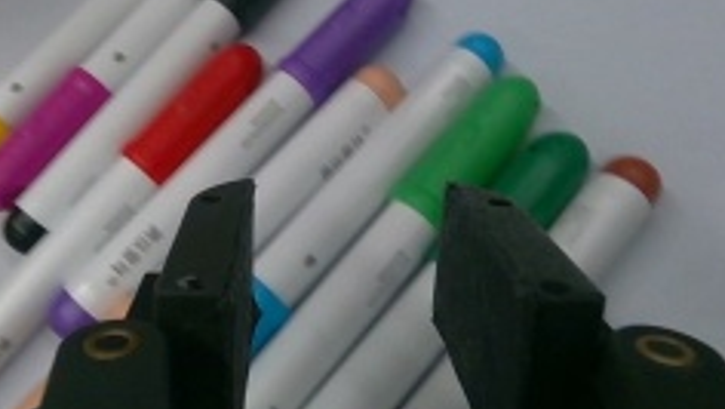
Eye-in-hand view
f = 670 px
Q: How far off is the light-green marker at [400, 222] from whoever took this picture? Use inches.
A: About 6.5in.
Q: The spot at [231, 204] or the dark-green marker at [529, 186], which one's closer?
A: It looks like the spot at [231, 204] is nearer.
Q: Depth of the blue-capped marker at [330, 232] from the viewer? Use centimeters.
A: About 16.5cm from the camera.
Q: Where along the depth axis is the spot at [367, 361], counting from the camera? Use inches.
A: Somewhere near 6.1in.
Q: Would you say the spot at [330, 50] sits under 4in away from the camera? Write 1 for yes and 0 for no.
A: 0
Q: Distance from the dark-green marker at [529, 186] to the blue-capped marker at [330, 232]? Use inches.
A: ~1.9in
